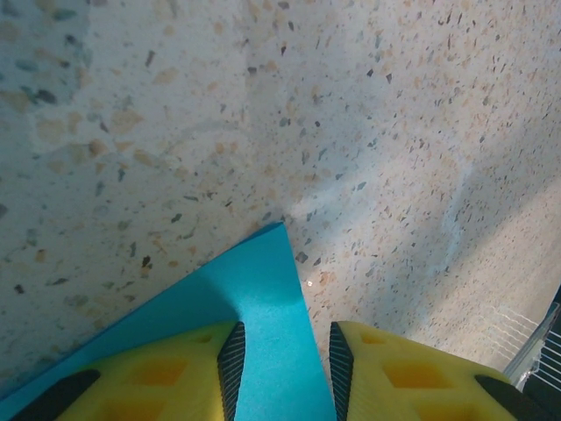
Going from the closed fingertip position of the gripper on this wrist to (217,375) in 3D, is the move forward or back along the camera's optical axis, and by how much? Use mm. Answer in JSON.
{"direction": "back", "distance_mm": 27}

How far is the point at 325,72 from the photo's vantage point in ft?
0.259

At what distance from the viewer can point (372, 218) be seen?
11.4 cm

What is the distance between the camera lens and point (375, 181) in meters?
0.108

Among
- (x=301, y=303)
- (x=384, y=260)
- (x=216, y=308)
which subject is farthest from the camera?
(x=384, y=260)

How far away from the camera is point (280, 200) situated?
85 mm

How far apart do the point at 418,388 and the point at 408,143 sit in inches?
3.04

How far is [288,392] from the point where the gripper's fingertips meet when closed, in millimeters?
43

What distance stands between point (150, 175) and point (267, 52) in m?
0.034

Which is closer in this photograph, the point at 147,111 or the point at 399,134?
the point at 147,111

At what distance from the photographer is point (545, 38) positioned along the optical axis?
0.485 ft

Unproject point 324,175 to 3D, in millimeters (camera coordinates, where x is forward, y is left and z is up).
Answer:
(92, -12, 9)

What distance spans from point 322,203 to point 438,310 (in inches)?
5.39

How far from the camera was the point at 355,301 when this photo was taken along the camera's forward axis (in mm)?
128

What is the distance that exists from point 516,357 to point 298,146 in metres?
0.562

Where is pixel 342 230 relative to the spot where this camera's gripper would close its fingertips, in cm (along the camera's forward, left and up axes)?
(1.3, -1.8, 2.8)

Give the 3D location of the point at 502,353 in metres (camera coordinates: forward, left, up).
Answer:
(0.393, -0.259, -0.167)

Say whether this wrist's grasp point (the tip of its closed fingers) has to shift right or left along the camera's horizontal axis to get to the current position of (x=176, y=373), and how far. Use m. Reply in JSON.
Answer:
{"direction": "left", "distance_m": 0.021}

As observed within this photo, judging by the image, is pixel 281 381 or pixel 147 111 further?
pixel 281 381

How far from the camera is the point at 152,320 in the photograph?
0.241ft

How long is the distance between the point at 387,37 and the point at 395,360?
0.254 feet

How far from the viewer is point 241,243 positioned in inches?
3.22

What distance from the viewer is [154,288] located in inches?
2.83

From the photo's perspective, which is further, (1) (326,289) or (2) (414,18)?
(1) (326,289)

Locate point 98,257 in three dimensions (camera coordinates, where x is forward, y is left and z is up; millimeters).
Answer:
(62, 33, -9)

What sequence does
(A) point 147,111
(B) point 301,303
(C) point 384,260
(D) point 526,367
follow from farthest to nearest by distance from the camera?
1. (D) point 526,367
2. (C) point 384,260
3. (B) point 301,303
4. (A) point 147,111
